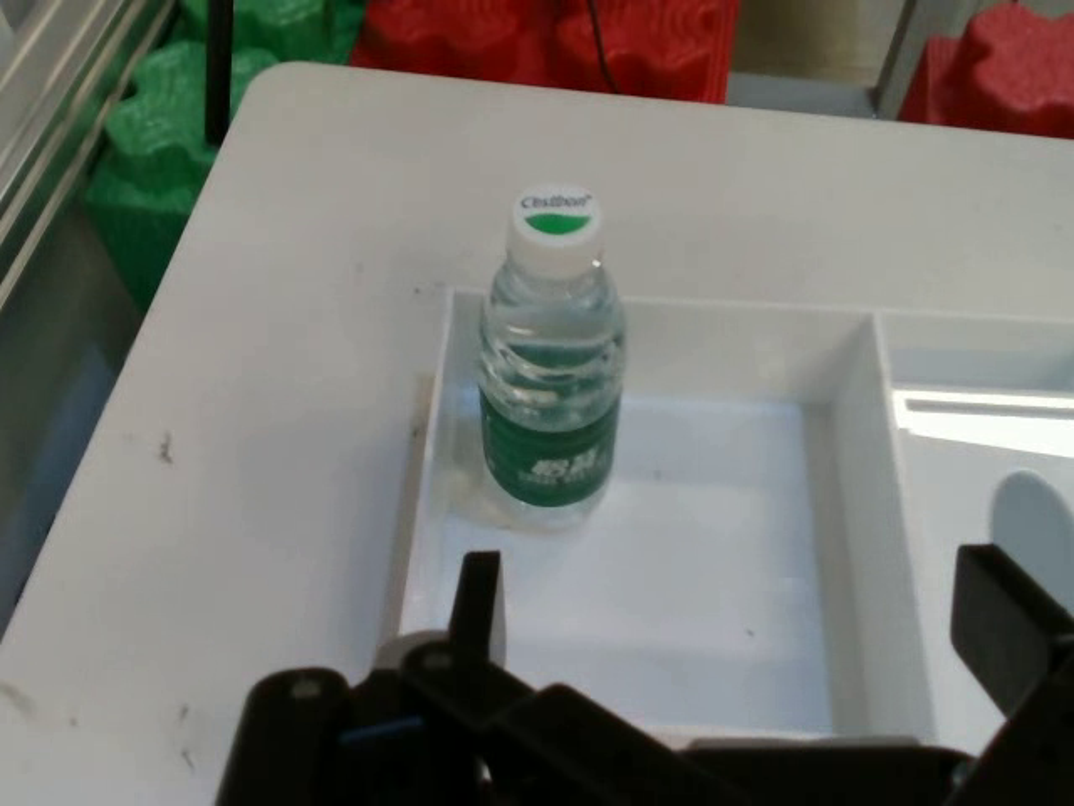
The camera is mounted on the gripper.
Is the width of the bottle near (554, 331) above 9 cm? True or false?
False.

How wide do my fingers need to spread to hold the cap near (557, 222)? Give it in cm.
~3.1 cm.

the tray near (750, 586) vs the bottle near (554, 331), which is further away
The tray.

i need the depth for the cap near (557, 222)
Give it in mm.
~338 mm.

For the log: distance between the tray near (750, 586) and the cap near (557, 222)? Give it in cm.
~21.4 cm.

